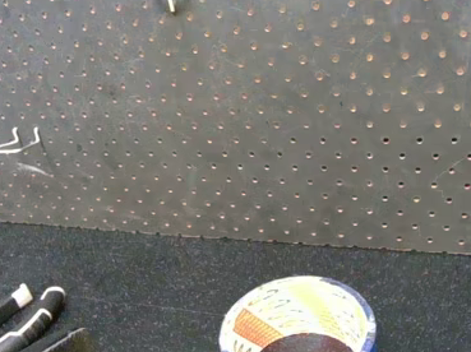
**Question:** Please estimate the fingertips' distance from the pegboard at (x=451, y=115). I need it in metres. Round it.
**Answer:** 0.28 metres

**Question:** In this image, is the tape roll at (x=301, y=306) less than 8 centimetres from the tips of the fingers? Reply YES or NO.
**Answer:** NO

